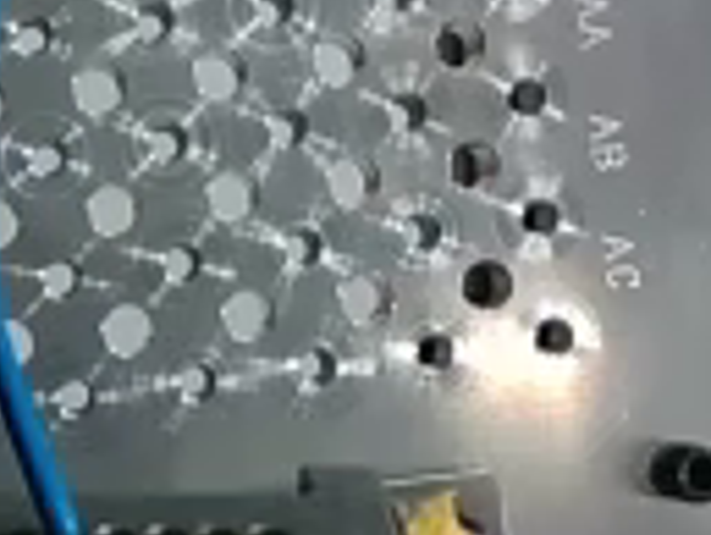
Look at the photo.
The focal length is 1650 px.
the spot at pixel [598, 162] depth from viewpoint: 29 centimetres.
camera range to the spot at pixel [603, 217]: 29 centimetres.
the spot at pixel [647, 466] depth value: 29 centimetres.
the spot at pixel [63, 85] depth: 27 centimetres.
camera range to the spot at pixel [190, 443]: 27 centimetres.
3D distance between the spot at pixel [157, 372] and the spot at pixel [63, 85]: 5 centimetres.
